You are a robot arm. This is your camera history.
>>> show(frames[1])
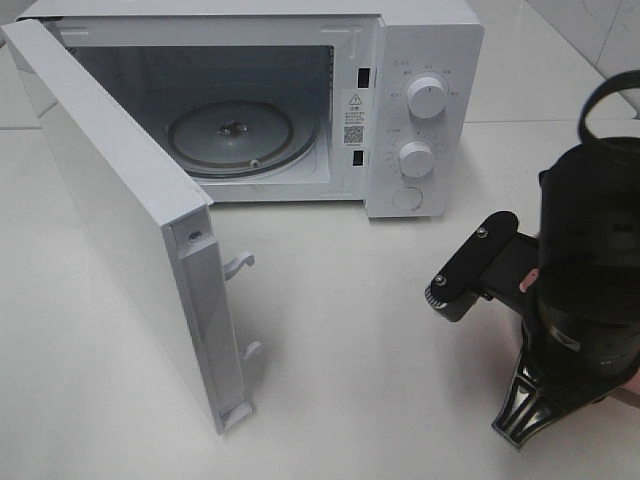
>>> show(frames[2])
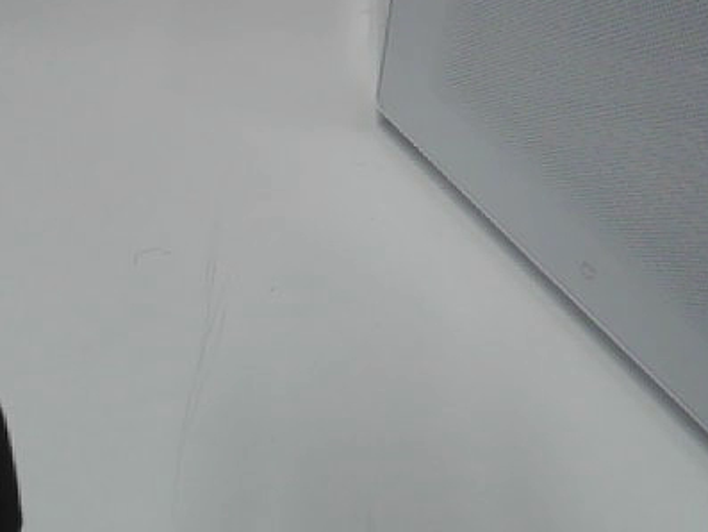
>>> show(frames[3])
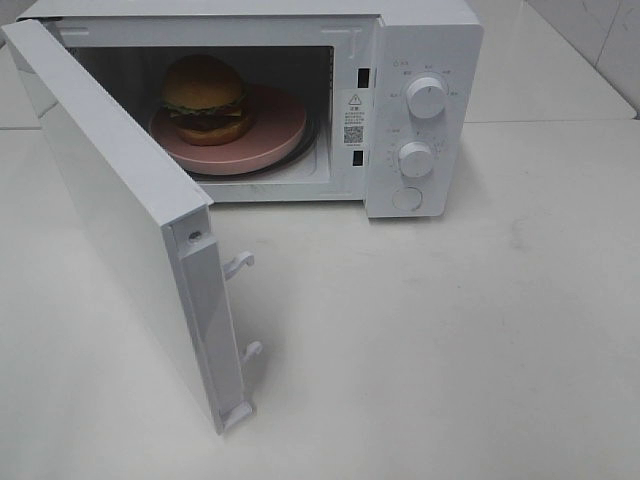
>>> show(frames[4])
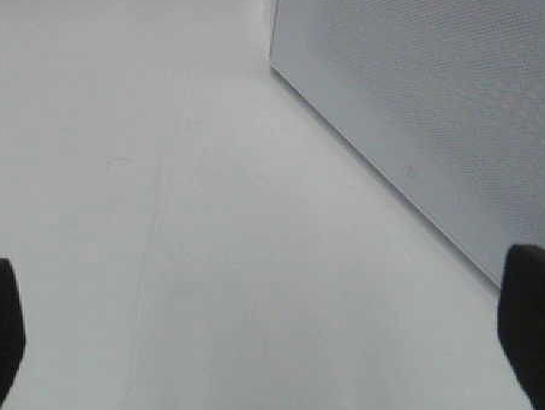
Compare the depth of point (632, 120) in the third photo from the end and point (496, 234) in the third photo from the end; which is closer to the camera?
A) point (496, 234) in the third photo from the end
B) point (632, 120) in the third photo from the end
B

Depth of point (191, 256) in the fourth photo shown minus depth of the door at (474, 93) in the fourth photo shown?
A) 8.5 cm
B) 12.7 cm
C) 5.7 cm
C

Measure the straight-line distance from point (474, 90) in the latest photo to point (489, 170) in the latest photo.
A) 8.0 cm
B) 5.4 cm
B

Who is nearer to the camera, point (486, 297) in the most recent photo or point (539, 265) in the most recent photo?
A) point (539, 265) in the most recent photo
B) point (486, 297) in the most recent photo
A

